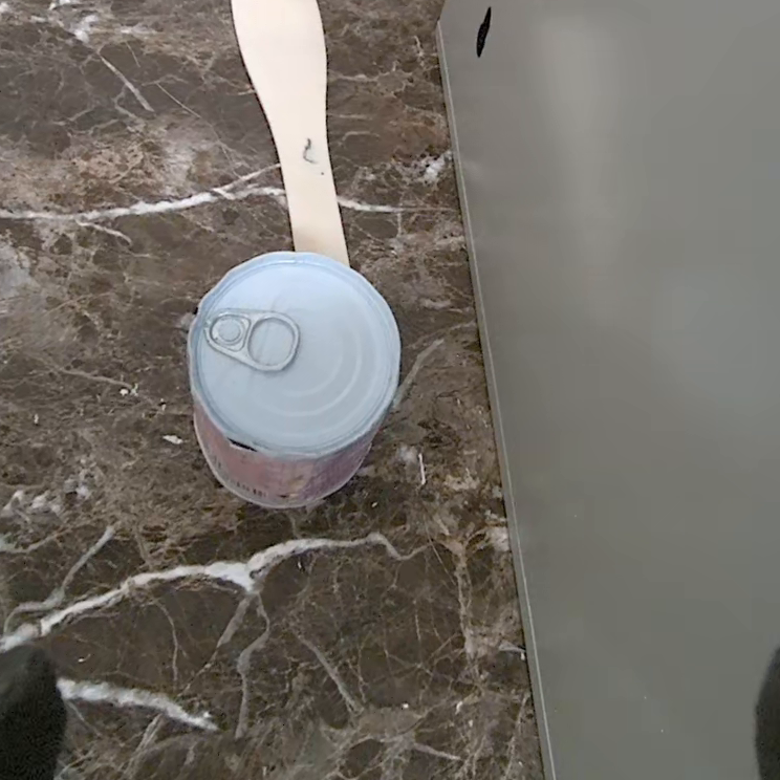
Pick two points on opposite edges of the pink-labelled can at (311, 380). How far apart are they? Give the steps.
Actual size ≈ 7.1 cm
Edges: (190, 380), (397, 380)
Apparent size = 397 - 190 = 207 px
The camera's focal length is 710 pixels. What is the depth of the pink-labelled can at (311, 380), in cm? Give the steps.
Depth = focal length * actual size / apparent size = 710 * 7.1 / 207 = 24.4 cm
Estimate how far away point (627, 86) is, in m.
0.216
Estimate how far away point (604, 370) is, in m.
0.228
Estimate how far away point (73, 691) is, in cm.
24.0
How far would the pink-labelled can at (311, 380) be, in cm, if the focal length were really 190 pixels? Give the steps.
Depth = focal length * actual size / apparent size = 190 * 7.1 / 207 = 6.5 cm
